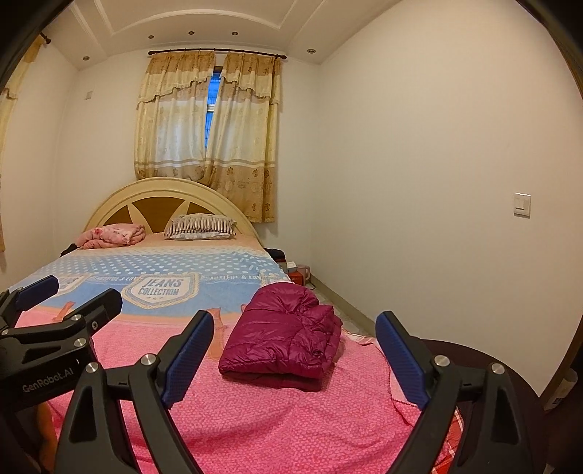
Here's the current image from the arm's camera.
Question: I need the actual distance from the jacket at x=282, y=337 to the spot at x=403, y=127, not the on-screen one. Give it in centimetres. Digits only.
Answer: 136.8

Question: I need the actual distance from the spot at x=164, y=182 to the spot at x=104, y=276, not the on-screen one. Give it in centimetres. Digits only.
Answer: 128.2

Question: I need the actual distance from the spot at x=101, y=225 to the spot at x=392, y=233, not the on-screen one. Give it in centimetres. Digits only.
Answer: 246.7

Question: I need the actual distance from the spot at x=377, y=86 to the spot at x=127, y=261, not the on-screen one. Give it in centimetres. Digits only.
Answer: 201.2

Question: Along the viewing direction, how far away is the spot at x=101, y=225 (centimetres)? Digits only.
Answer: 154.2

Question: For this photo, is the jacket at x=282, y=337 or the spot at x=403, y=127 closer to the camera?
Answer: jacket at x=282, y=337

